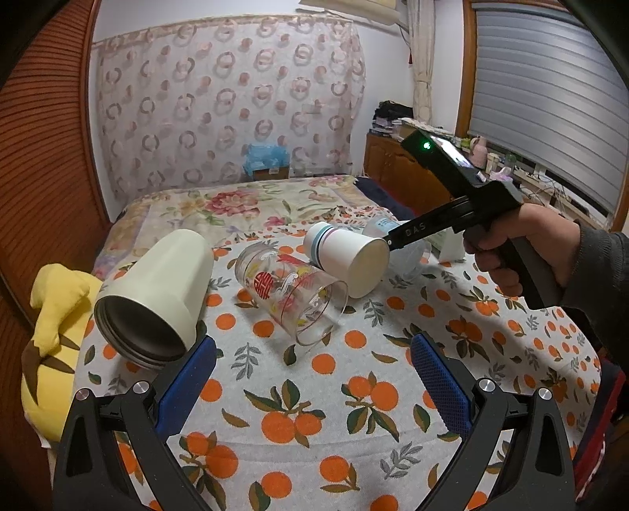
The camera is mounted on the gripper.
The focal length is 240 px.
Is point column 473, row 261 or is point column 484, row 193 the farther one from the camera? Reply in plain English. It would be point column 473, row 261.
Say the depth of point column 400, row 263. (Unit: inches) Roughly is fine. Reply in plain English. Close to 11 inches.
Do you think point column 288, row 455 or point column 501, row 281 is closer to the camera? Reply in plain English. The closer one is point column 288, row 455.
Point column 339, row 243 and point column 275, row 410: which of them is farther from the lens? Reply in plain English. I'd go with point column 339, row 243.
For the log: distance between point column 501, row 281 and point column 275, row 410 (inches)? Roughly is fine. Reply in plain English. 9 inches
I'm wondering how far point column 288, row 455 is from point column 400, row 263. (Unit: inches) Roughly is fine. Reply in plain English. Estimated: 9 inches.
